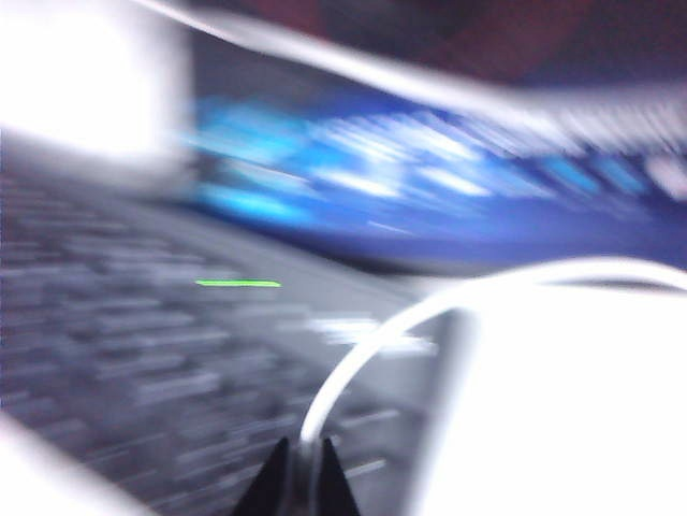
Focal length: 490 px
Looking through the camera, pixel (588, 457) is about 17 centimeters away.
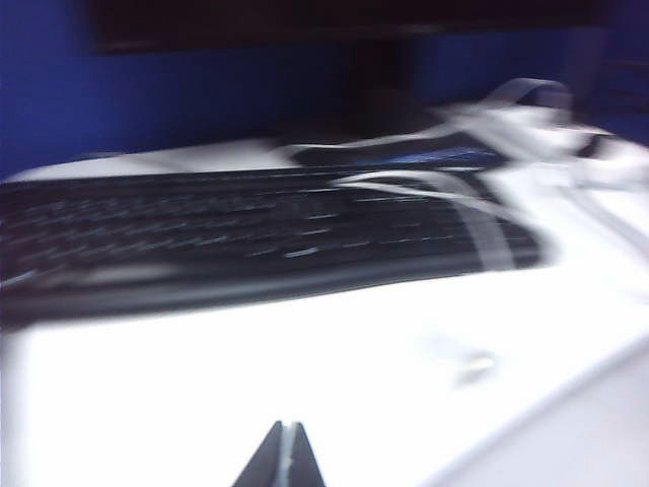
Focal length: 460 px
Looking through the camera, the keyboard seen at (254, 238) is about 34 centimeters away.
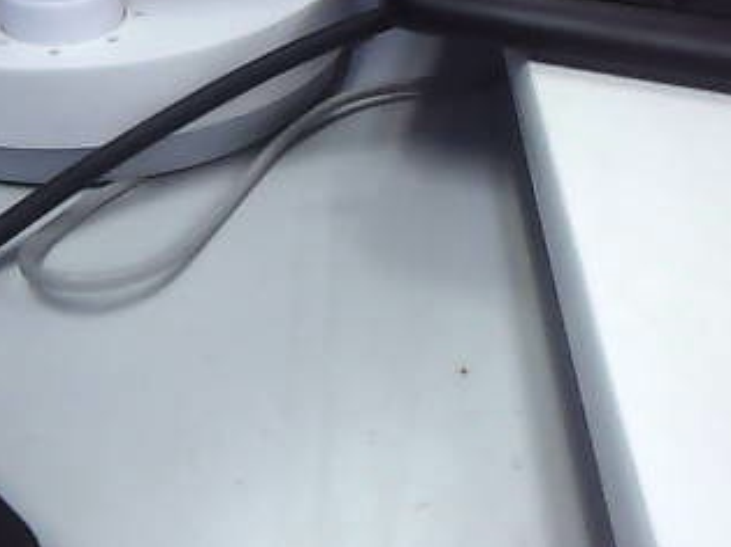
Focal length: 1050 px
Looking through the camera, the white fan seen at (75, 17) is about 31 centimeters away.
